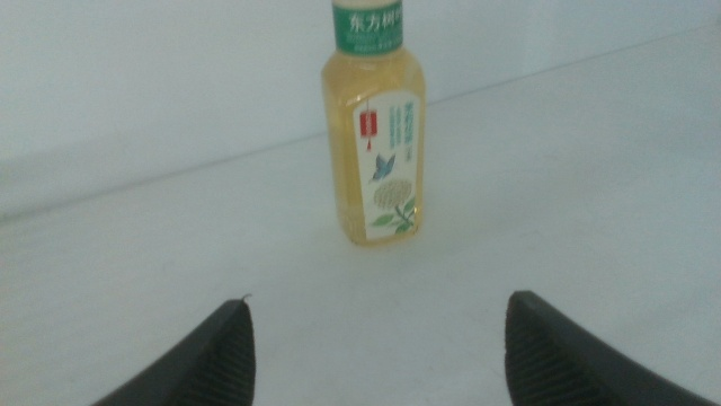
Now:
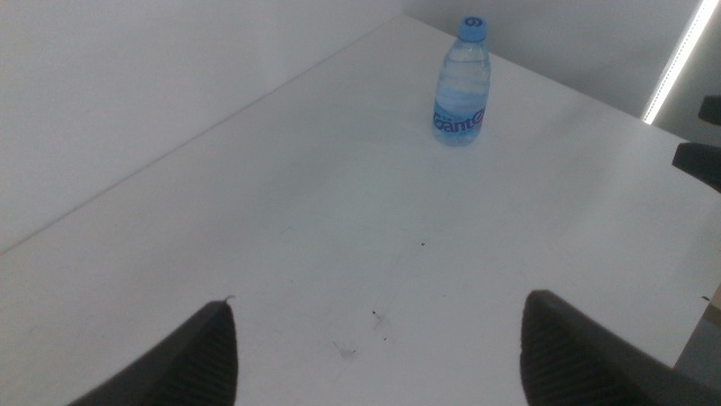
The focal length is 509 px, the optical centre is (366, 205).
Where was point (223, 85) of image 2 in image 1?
[471, 40]
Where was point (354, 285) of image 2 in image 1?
[639, 338]
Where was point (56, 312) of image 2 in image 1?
[199, 248]
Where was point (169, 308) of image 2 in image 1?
[337, 284]
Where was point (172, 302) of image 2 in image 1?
[344, 278]
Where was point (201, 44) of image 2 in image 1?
out of view
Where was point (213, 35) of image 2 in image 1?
out of view
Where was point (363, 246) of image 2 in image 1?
[656, 282]
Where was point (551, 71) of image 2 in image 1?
out of view
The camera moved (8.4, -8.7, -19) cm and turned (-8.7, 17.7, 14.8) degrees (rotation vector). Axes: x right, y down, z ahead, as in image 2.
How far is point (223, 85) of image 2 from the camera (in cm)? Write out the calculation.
In image 1: (471, 40)
Lens distortion: small
With the camera's turn undone = (471, 40) rotated by (8.7, -17.7, -14.8) degrees = (256, -52)
Disparity in y = -52 − 85 = -137 px
Pixels from centre = -52 − 205 = -257 px
Depth = (focal length × move down − pixels from centre × move ahead) ÷ disparity = (509 × (-8.7) − (-257) × (-19)) ÷ (-137) = (-4428.3 − 4883) ÷ (-137) = -9311.3 ÷ (-137) = 68.0 cm
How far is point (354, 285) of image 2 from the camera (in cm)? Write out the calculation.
In image 1: (639, 338)
Lens distortion: small
With the camera's turn undone = (639, 338) rotated by (8.7, -17.7, -14.8) degrees = (470, 203)
Disparity in x = 470 − 354 = 116 px
Pixels from centre = 470 − 366 = 104 px
Depth = (focal length × move right − pixels from centre × move ahead) ÷ disparity = (509 × 8.4 − 104 × (-19)) ÷ 116 = (4275.6 − (-1976)) ÷ 116 = 6251.6 ÷ 116 = 53.9 cm
